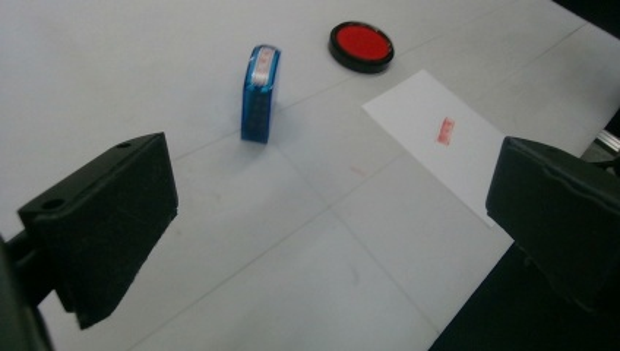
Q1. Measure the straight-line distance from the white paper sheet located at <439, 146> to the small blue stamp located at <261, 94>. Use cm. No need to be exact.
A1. It comes to 17cm.

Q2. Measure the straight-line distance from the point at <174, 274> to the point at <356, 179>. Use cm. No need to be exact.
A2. It comes to 14cm.

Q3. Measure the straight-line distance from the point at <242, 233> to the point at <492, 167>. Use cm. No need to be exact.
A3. It comes to 23cm.

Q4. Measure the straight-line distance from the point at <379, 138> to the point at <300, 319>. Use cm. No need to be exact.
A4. It comes to 16cm.

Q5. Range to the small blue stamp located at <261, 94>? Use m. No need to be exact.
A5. Depth: 0.21m.

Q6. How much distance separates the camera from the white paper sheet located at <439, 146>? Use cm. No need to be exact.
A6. I'd say 28cm.

